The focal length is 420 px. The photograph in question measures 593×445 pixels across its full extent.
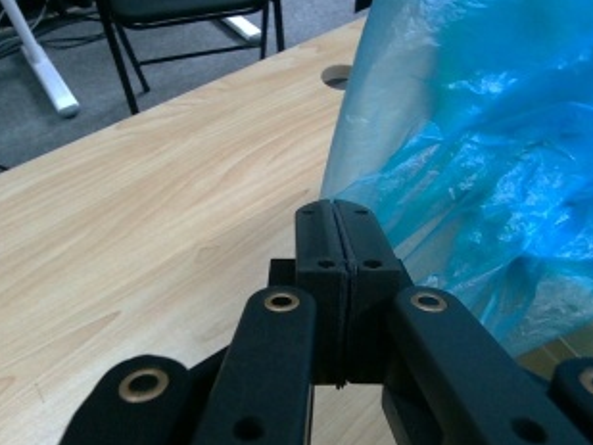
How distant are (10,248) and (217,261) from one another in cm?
16.6

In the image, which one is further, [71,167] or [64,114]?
[64,114]

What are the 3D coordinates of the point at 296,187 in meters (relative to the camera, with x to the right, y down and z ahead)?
(0.000, -0.031, 0.360)

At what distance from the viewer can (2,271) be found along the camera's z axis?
310 mm

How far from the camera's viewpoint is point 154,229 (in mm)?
333

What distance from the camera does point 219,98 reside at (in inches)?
17.31

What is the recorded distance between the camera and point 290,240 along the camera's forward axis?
325mm

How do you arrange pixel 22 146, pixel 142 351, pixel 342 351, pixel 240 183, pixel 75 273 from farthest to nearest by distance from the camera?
pixel 22 146 → pixel 240 183 → pixel 75 273 → pixel 142 351 → pixel 342 351

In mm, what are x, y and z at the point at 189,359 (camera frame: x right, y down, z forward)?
(-70, 89, 268)

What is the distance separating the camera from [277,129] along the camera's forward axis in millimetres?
407

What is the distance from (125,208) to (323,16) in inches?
68.07

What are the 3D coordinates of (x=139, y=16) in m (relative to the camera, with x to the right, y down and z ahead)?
(-0.359, -0.471, 0.943)

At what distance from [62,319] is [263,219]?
0.530ft

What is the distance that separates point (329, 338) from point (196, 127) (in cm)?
36.3

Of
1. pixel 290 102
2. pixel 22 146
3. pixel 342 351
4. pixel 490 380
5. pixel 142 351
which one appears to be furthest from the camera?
pixel 22 146

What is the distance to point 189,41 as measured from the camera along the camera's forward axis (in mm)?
1646

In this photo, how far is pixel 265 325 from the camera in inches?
2.69

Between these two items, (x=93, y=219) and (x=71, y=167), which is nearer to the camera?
(x=93, y=219)

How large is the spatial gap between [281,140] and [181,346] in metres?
0.211

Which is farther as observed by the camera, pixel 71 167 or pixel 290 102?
pixel 290 102

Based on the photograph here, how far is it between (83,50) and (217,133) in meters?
1.585

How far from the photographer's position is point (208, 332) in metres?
0.279

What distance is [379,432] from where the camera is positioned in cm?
24.1
